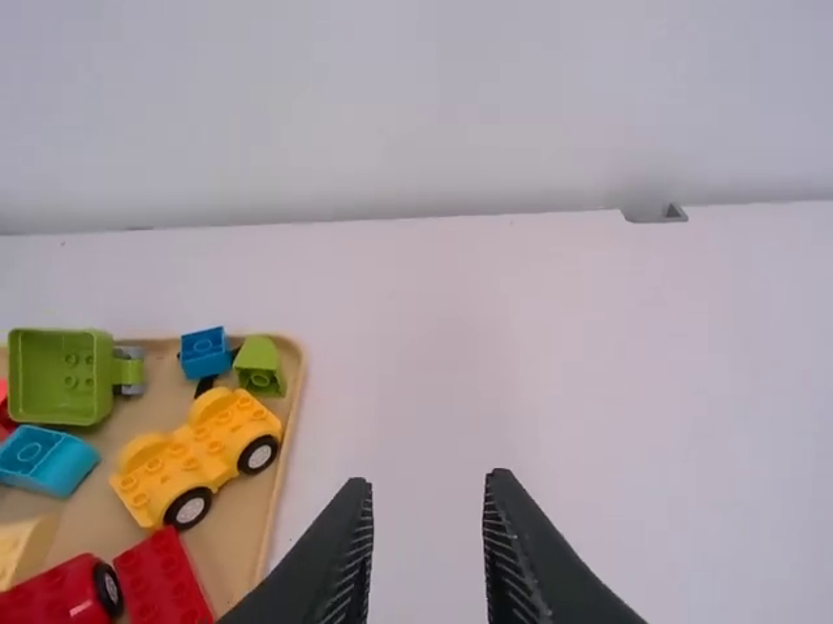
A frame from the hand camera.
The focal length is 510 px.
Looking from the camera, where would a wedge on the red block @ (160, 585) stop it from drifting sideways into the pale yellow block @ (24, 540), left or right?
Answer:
Left.
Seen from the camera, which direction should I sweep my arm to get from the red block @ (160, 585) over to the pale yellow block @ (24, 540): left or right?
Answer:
Left.
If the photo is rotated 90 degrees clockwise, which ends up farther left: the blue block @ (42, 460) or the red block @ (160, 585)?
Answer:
The red block.
